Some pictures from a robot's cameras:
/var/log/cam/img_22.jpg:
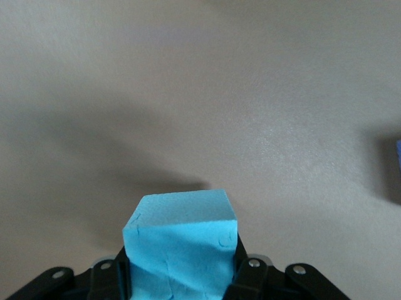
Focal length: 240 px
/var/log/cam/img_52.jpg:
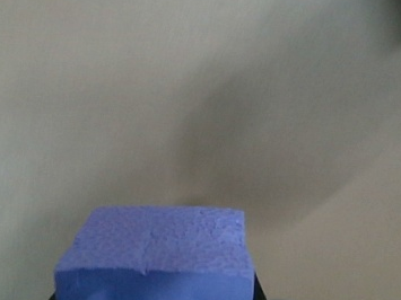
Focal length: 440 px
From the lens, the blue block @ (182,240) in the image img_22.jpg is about 12.1 centimeters away.
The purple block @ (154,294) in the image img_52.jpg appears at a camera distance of 11.8 centimeters.
